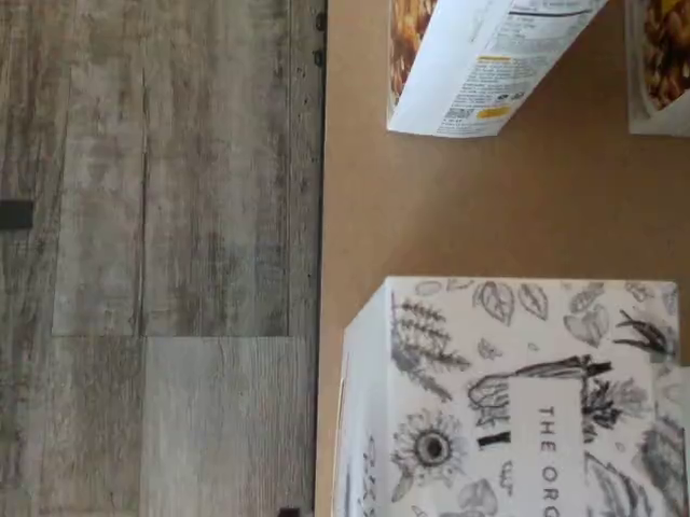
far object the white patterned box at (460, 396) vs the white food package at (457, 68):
white food package
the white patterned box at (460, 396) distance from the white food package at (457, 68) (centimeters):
16.6
